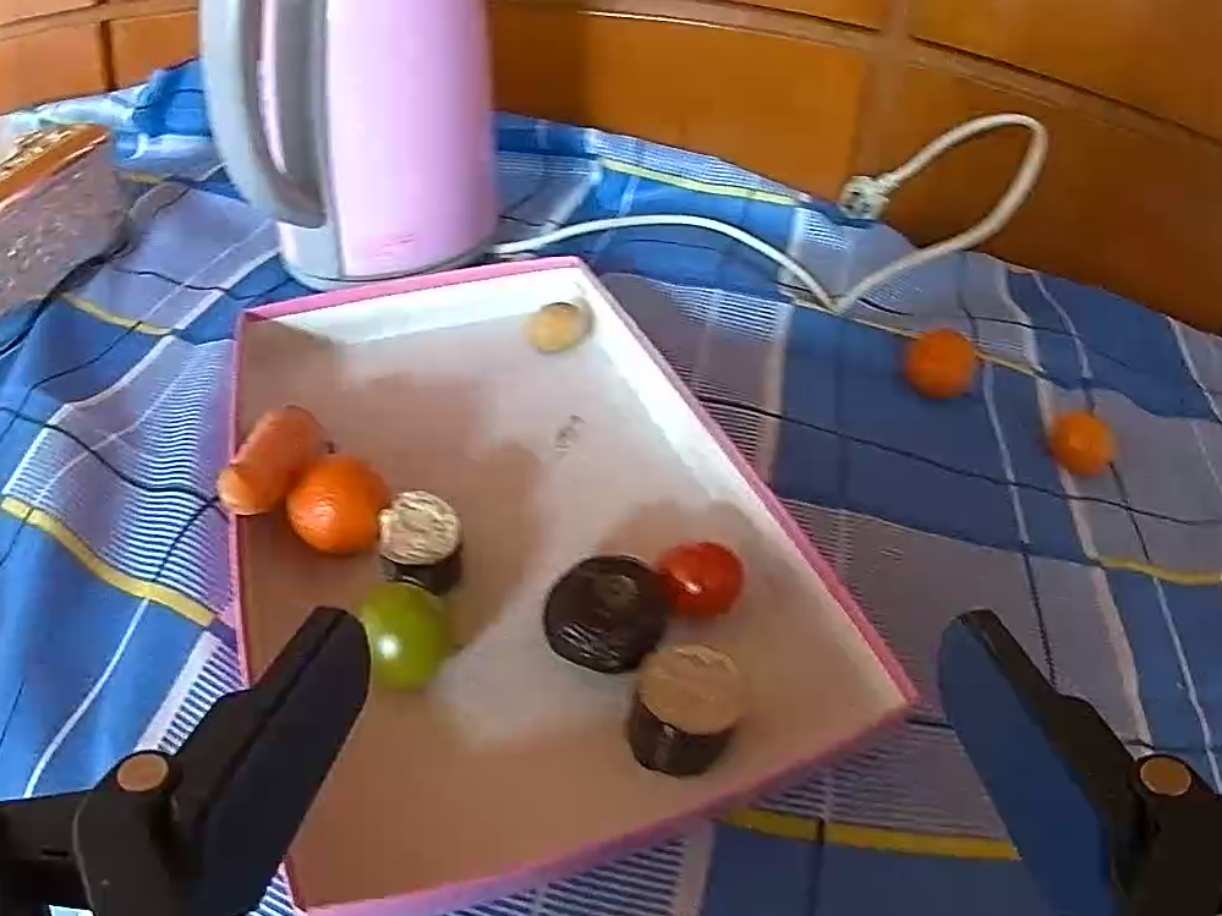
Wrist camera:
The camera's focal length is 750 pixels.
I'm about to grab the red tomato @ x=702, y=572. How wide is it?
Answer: ~2.7 cm
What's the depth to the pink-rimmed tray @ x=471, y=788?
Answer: ~19.7 cm
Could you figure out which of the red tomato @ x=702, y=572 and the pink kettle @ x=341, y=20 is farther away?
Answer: the pink kettle
